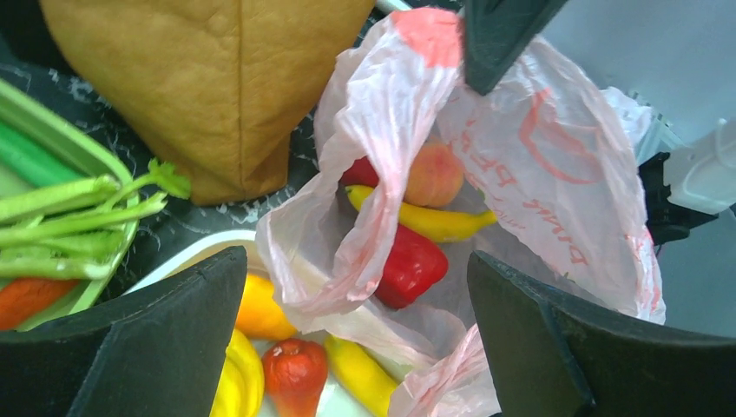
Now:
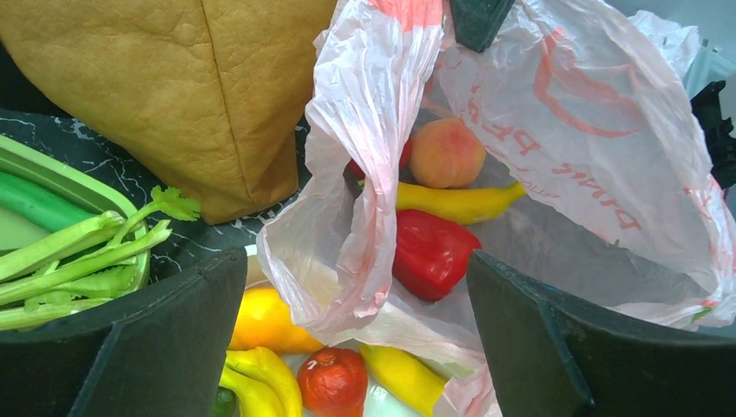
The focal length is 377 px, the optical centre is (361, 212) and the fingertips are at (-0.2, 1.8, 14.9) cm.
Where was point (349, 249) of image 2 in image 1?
[351, 241]
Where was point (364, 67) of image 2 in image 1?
[391, 90]
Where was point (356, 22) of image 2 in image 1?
[388, 52]
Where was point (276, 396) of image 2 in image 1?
[241, 376]
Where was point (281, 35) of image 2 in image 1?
[305, 43]
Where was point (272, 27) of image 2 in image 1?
[298, 34]
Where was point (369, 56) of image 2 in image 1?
[395, 82]
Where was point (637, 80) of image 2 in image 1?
[601, 141]
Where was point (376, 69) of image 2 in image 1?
[401, 94]
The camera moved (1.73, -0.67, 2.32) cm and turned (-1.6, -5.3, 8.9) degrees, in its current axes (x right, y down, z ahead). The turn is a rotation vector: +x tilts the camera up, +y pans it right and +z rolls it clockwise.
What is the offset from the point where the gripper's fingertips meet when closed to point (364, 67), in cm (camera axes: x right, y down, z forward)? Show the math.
In image 1: (391, 90)
Lens distortion: small
Corrected for the turn = (391, 90) rotated by (1.6, 5.3, -8.9) degrees = (406, 71)
Shift in x = 406 − 364 = 42 px
Pixels from centre = 406 − 361 = 45 px
Depth = (focal length × move right − pixels from centre × move ahead) / shift = (377 × 1.73 − 45 × 2.32) / 42 = (652.21 − 104.4) / 42 = 547.81 / 42 = 13.0 cm
Right of the camera = (x − centre x) × depth / focal length = (364 − 361) × 13.0 / 377 = 0.1 cm
Down from the camera = (y − centre y) × depth / focal length = (67 − 212) × 13.0 / 377 = -5.0 cm
From the fingertips = (right, down, depth) − fingertips = (0.1, -5.0, 13.0) − (-0.2, 1.8, 14.9) = (0.3, -6.8, -1.9) cm
Between the fingers? no
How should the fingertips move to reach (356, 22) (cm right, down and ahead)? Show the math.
In image 1: (388, 52)
Lens distortion: small
Corrected for the turn = (388, 52) rotated by (1.6, 5.3, -8.9) degrees = (397, 33)
Shift in x = 397 − 356 = 41 px
Pixels from centre = 397 − 361 = 36 px
Depth = (focal length × move right − pixels from centre × move ahead) / shift = (377 × 1.73 − 36 × 2.32) / 41 = (652.21 − 83.52) / 41 = 568.69 / 41 = 13.9 cm
Right of the camera = (x − centre x) × depth / focal length = (356 − 361) × 13.9 / 377 = -0.2 cm
Down from the camera = (y − centre y) × depth / focal length = (22 − 212) × 13.9 / 377 = -7.0 cm
From the fingertips = (right, down, depth) − fingertips = (-0.2, -7.0, 13.9) − (-0.2, 1.8, 14.9) = (0.0, -8.8, -1.0) cm
Between the fingers? no
